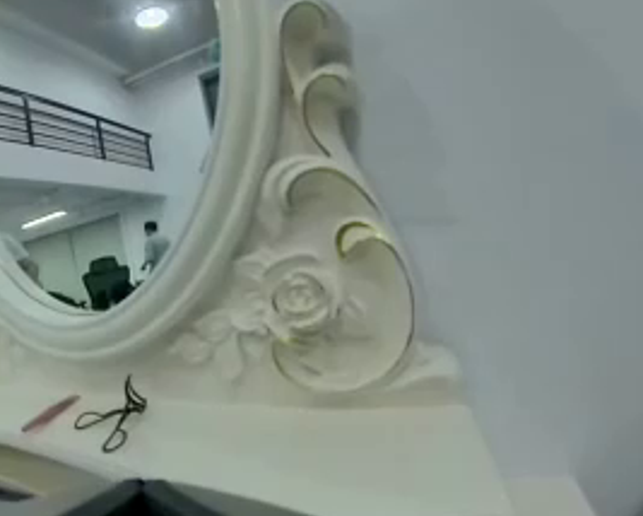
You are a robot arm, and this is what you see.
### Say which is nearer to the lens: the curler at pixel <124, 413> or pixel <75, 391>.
The curler at pixel <124, 413>

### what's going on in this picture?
a white dressing table with a carved rose and scrolls beside its mirror holds a black eyelash curler and a thin reddish item, while the mirror reflects a room with a railing, a black chair and a person.

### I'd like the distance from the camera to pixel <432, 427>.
26.5 centimetres

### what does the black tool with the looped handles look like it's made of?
metal

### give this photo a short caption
An ornate white vanity mirror with a couple of beauty tools resting in front of it.

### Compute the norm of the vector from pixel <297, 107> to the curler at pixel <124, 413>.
29.7 centimetres

